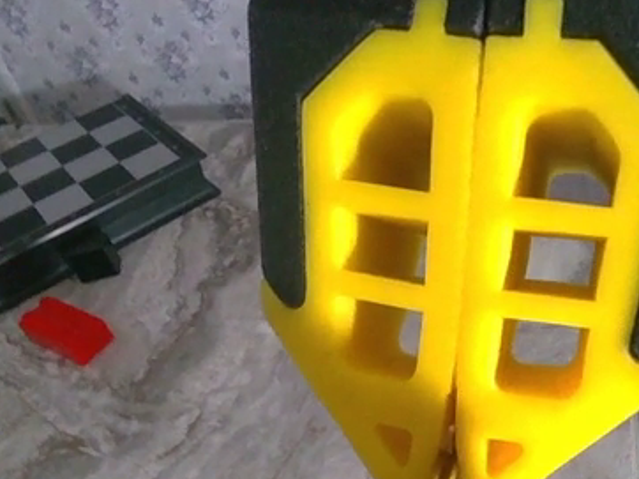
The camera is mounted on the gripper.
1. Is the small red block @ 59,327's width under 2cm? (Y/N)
N
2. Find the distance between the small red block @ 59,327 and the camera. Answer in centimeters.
About 50cm
